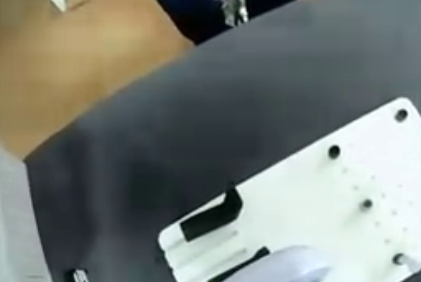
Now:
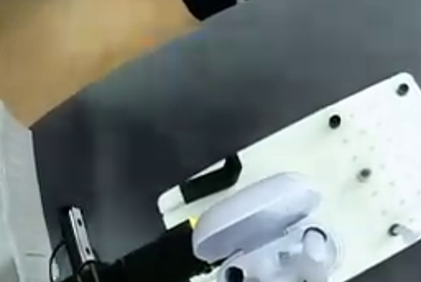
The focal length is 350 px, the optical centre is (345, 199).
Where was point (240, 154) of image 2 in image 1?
[240, 188]
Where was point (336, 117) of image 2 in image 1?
[335, 148]
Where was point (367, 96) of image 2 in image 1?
[365, 124]
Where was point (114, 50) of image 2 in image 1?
[104, 71]
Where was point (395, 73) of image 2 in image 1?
[393, 98]
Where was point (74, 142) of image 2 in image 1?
[70, 177]
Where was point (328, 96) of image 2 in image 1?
[326, 124]
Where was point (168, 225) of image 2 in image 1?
[171, 262]
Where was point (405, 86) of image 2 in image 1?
[404, 112]
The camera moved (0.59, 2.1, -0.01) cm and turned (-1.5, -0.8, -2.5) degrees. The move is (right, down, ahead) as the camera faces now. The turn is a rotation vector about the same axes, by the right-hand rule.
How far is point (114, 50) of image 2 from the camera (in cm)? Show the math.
Match in image 1: (104, 71)
Lens distortion: too large to triangulate
Estimated depth ≈ 116.1 cm
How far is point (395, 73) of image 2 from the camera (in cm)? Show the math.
Match in image 1: (393, 98)
Lens distortion: too large to triangulate
Estimated depth ≈ 36.3 cm
